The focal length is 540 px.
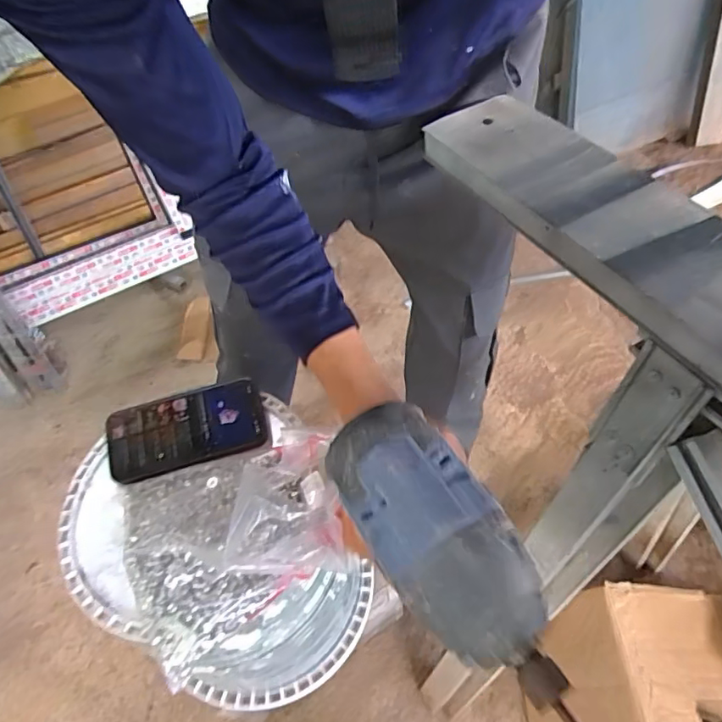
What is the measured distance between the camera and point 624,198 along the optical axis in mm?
403

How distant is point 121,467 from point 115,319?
1.014 meters

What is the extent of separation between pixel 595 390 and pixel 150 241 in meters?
1.199

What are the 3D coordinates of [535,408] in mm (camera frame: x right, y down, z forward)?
(400, 107, 1235)

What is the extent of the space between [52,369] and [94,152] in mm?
696

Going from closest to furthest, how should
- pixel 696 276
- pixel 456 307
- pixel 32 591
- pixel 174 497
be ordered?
pixel 696 276 → pixel 174 497 → pixel 456 307 → pixel 32 591

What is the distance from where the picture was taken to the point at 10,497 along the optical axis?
1.159 metres

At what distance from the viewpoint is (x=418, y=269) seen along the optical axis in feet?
2.130

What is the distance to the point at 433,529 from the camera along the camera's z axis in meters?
0.231

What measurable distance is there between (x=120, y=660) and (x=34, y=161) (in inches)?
51.43

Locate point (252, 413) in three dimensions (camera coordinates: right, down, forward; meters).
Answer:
(-0.113, 0.054, 0.565)

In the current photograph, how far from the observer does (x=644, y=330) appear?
0.377 meters

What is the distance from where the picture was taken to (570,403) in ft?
4.065

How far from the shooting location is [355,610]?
0.721 meters

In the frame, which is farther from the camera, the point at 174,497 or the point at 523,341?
the point at 523,341

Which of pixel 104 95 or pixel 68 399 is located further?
pixel 68 399

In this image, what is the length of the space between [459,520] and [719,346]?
8.35 inches

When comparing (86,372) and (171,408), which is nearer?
(171,408)

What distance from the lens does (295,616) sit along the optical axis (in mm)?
528

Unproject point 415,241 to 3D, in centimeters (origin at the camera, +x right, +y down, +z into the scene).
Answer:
(6.3, -13.9, 62.6)

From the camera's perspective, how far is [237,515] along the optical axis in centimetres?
44.1

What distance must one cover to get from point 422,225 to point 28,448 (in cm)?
107.6

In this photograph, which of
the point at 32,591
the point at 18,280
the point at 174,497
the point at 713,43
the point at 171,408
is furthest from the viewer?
the point at 713,43
